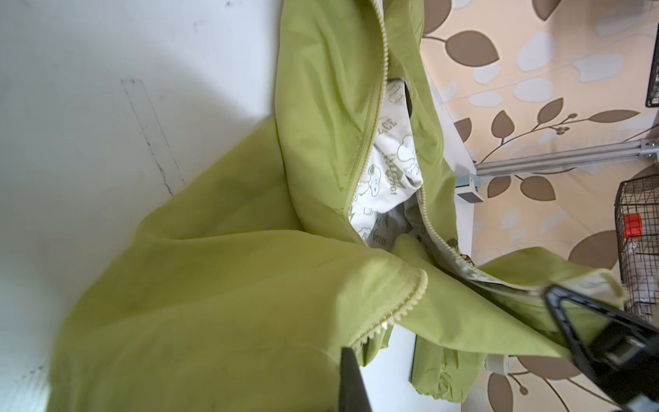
**The zipper teeth at x=403, y=309 and the spot at pixel x=475, y=233: distance?
A) 53.8 cm
B) 83.0 cm
C) 22.6 cm
D) 34.9 cm**
B

**What's the distance to the zipper teeth at x=403, y=309 from the camera position?
A) 23.6 cm
B) 13.3 cm
C) 41.6 cm**
B

**I'd like the distance from the camera to the spot at pixel x=51, y=8.
A) 15.8 cm
B) 28.9 cm**
A

**I want to know how far the spot at pixel x=475, y=233 is from the camera.
A) 83.5 cm
B) 355.8 cm
C) 219.5 cm
D) 135.4 cm**
A

**The spot at pixel x=180, y=98 — depth?
A) 20.5 cm
B) 12.1 cm
C) 7.2 cm
D) 34.5 cm**
A

**In terms of distance from the camera, does the spot at pixel x=462, y=29 exceed the spot at pixel x=604, y=380?
A) No
B) Yes**
B

**What's the camera depth reading for the spot at pixel x=573, y=84?
A) 16.1 cm
B) 55.4 cm
C) 8.7 cm
D) 29.9 cm**
B

